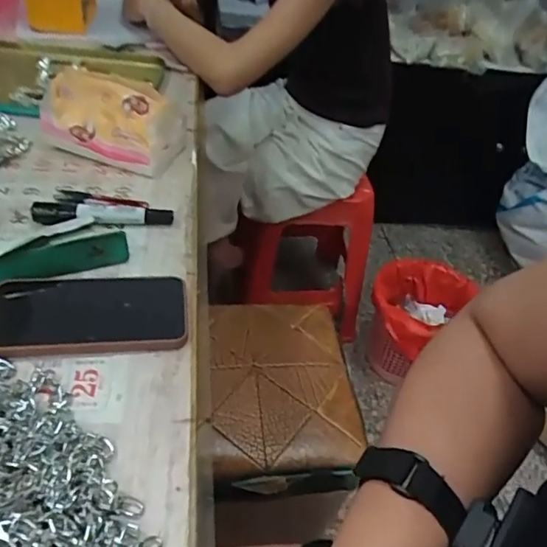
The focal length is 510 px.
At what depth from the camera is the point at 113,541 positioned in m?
0.304

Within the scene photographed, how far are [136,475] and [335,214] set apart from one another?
90.3 cm

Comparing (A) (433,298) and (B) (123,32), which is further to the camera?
(A) (433,298)

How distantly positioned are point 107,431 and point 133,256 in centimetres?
18.9

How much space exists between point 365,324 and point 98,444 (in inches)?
47.56

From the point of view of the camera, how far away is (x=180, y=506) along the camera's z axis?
332 millimetres

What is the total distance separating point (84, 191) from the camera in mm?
562

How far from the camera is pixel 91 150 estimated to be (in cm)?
58.5

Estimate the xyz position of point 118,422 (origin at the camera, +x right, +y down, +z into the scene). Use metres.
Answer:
(-0.113, 0.108, 0.369)

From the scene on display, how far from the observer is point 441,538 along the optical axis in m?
0.280

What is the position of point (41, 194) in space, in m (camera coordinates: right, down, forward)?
(-0.253, -0.086, 0.553)

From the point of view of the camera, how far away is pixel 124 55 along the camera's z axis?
809 millimetres

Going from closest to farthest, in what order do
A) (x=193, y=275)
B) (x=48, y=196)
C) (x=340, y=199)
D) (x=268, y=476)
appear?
(x=193, y=275) < (x=48, y=196) < (x=268, y=476) < (x=340, y=199)

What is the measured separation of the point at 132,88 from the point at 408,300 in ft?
2.990

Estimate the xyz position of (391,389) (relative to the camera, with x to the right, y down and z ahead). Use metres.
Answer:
(0.317, 0.311, 1.358)

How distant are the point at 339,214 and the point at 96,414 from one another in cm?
88.9

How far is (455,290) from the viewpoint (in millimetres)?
1315

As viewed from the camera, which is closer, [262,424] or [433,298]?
[262,424]

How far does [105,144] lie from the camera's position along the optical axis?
1.891 feet

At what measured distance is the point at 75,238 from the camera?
18.19 inches

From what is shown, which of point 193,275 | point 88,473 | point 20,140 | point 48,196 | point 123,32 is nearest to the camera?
point 88,473

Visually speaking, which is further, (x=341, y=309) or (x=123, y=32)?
(x=341, y=309)

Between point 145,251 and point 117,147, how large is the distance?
15.0cm
